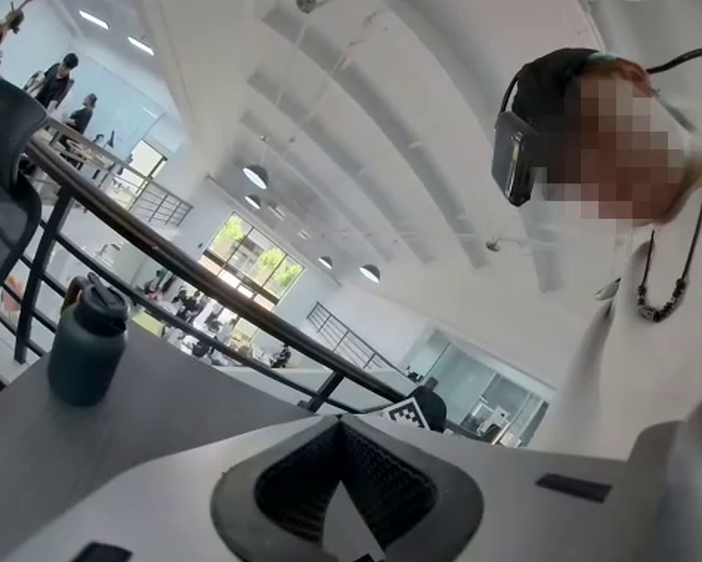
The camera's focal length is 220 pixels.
Depth reading at the spot at pixel [163, 410]? (in millimetres) Roughly is fine.
about 369 millimeters

Estimate depth: the spot at pixel [303, 339]. (in millimetres) Roughly is fine.
about 931 millimeters

Tell me the distance from the camera to the spot at pixel [194, 438]. (in millimetres) Roughly is fine.
about 368 millimeters

The spot at pixel [237, 413] is how far from the camera? (in millimetres) Roughly is fine.
about 557 millimeters

